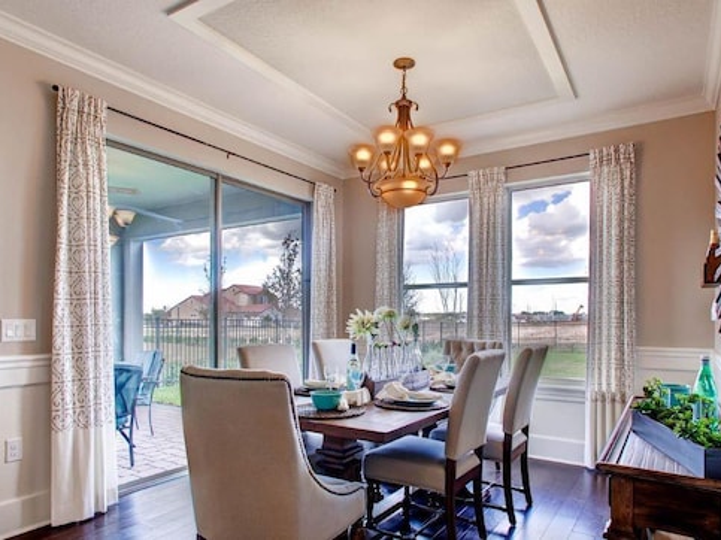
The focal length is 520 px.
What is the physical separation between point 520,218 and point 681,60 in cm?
177

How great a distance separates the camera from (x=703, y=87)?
3630mm

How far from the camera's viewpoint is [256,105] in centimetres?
402

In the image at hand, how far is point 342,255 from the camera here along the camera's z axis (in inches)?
220

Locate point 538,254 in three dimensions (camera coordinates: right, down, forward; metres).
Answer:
(1.58, -0.14, 4.61)

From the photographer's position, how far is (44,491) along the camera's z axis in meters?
3.02

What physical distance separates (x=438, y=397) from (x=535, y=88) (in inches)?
93.3

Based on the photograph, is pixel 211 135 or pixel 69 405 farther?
pixel 211 135

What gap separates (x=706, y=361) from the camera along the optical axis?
2.37m

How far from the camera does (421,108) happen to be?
4136 mm

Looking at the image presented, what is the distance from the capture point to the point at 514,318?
465 cm

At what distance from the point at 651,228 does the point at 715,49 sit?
1412 millimetres

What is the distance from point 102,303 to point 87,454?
89cm

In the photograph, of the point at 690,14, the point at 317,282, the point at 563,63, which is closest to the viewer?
the point at 690,14

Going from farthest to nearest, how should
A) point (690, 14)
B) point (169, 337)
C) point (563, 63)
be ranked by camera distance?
1. point (169, 337)
2. point (563, 63)
3. point (690, 14)

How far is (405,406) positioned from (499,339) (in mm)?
2138

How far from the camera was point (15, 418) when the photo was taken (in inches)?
116

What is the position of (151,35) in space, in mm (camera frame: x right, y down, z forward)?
(-1197, -1349, 3023)

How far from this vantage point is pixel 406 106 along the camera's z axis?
3.20 m

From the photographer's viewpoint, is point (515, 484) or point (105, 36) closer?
point (105, 36)

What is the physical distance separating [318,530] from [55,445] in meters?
1.97

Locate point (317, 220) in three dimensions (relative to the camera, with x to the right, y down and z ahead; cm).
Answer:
(-43, -50, 524)

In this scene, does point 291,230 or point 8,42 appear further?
point 291,230
